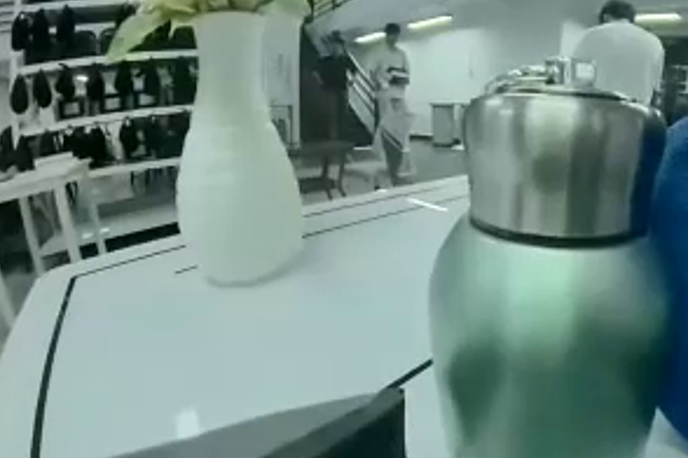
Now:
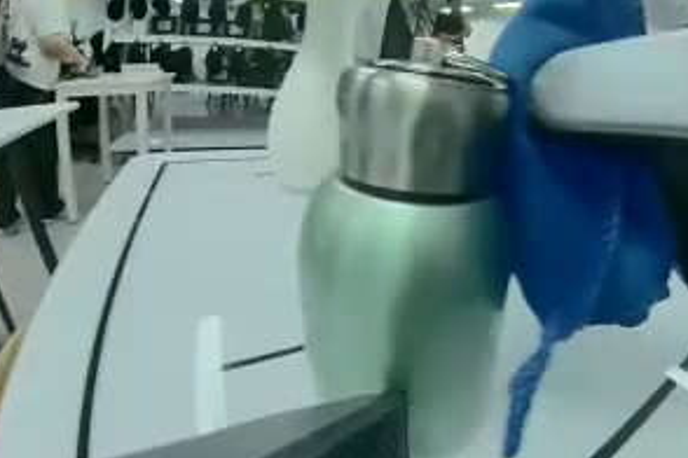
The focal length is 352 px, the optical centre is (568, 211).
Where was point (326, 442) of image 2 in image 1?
on the gripper
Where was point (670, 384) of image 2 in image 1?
out of view
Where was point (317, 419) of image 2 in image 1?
on the gripper
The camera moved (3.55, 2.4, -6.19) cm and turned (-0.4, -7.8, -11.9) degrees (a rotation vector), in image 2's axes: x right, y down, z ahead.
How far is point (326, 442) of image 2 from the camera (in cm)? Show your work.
In image 1: it moves with the camera, so can't triangulate
Depth by eye ≈ 4.1 cm
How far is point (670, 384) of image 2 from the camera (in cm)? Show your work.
In image 1: out of view, so can't triangulate
Depth by eye ≈ 18.8 cm
